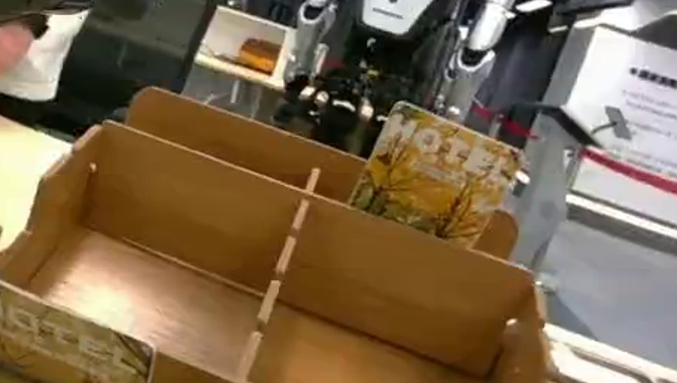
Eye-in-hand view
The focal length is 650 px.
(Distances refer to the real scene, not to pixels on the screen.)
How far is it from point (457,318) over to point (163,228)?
13.1 centimeters
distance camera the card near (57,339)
15.7 centimeters
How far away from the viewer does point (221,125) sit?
29.3 centimeters
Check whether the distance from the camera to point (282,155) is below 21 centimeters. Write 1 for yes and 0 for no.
0
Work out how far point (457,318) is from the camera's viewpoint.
29.0 centimeters
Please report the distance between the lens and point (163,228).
28.0 centimeters
